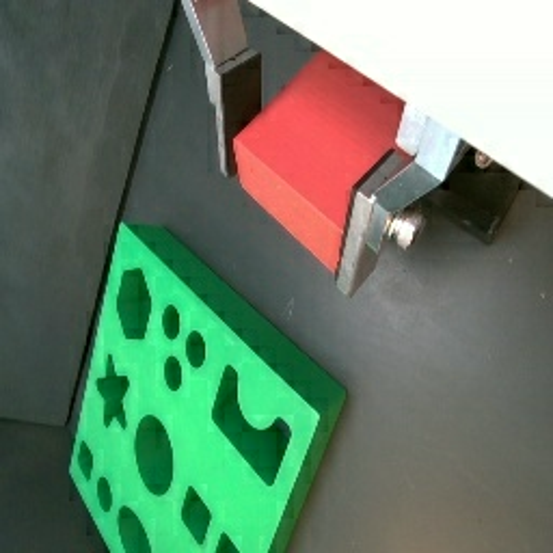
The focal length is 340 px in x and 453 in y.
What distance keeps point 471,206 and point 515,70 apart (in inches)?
4.01

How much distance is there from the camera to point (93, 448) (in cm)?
34.7

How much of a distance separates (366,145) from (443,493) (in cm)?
17.8

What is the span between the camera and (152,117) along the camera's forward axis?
1.200 feet

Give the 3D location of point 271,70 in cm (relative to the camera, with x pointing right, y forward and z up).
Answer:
(0.1, 28.2, 13.1)

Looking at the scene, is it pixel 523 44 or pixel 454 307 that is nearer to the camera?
pixel 523 44

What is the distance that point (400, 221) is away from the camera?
0.106 m

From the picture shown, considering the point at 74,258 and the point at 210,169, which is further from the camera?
the point at 74,258

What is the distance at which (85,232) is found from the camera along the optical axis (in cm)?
39.1

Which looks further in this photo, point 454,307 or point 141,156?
point 141,156

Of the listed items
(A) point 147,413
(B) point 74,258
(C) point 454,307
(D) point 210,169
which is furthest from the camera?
(B) point 74,258

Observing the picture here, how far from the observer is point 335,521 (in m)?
0.255

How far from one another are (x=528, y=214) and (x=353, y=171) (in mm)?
125

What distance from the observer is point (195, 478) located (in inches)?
10.50

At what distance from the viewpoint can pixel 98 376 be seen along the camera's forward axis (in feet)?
1.116

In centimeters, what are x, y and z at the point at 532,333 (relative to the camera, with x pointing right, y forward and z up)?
(14.9, 19.0, -2.3)

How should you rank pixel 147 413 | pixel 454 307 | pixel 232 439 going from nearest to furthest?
1. pixel 454 307
2. pixel 232 439
3. pixel 147 413

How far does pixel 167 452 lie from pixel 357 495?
0.187 meters

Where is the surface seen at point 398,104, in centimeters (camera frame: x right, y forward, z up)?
(5.8, 15.1, 5.9)

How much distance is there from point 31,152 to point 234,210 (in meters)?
0.232

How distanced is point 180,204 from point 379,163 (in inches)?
10.42

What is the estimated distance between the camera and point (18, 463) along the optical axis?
0.423 metres

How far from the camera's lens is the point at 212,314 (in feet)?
0.835
